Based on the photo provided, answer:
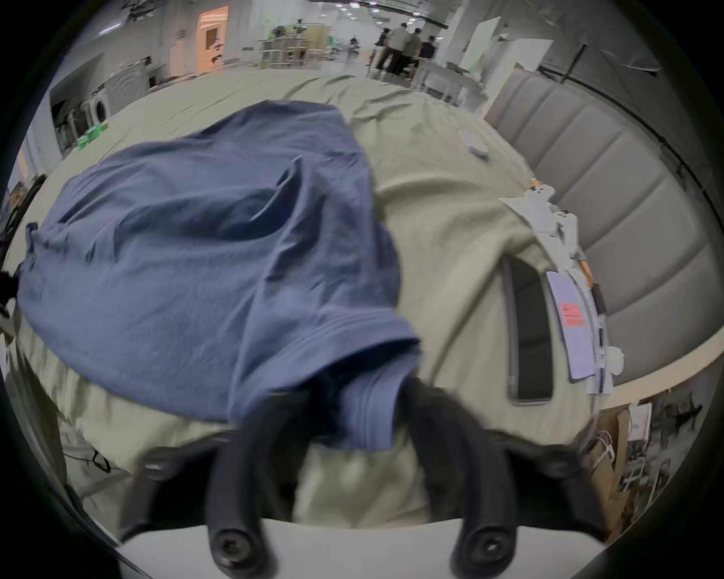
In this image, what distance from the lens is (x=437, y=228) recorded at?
0.699 ft

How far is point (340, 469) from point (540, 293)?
0.287 meters

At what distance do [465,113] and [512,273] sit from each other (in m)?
0.926

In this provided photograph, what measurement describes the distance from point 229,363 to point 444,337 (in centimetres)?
15.6

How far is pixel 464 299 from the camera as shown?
17.9cm

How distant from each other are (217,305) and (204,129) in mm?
304

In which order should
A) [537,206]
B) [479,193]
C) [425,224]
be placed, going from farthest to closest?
1. [537,206]
2. [479,193]
3. [425,224]

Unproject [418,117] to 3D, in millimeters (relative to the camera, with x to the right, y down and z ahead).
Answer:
(137, -420, 400)

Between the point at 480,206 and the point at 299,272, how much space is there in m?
0.265

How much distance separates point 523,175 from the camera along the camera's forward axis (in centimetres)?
42.5

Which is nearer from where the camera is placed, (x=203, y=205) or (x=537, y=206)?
(x=203, y=205)

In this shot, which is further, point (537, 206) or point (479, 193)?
point (537, 206)

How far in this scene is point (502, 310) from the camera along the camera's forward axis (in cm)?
18.9

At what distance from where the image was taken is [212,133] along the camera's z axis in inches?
8.06

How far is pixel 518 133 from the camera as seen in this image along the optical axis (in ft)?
1.617

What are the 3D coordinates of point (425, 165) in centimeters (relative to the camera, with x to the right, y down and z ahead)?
(9.3, -18.4, 27.3)

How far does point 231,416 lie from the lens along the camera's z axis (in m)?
0.095

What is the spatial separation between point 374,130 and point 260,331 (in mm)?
350

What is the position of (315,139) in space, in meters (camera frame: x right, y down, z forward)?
(-0.060, -0.191, 0.226)

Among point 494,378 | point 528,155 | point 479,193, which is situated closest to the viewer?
point 494,378

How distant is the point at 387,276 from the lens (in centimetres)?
16.6

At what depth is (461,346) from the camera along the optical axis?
0.527 ft

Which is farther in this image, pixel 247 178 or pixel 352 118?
pixel 352 118
